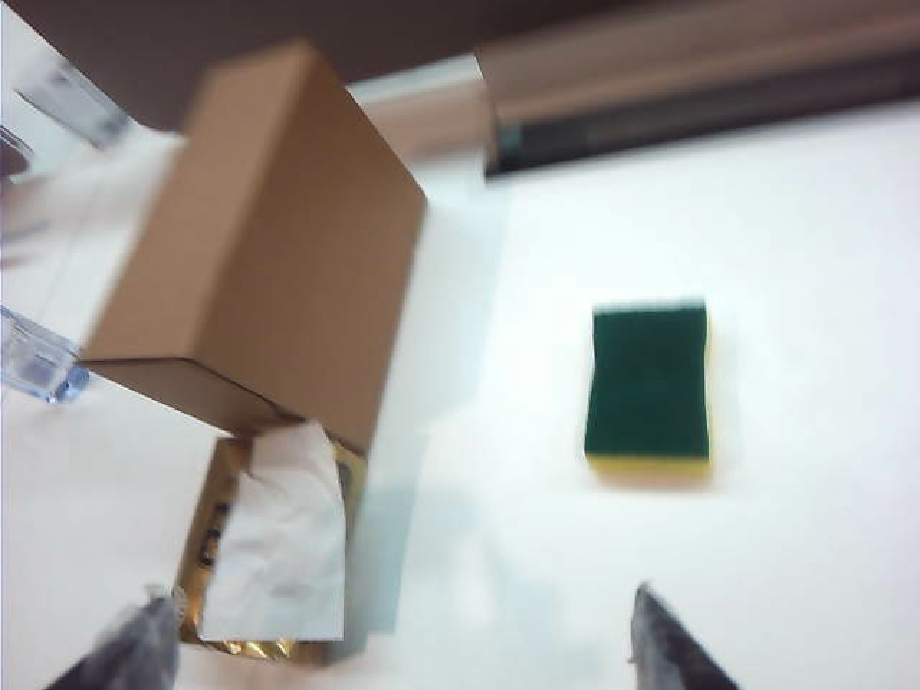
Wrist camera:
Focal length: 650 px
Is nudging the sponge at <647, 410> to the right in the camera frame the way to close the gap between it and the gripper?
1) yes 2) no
2

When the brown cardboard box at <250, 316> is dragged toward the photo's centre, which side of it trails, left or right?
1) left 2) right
1

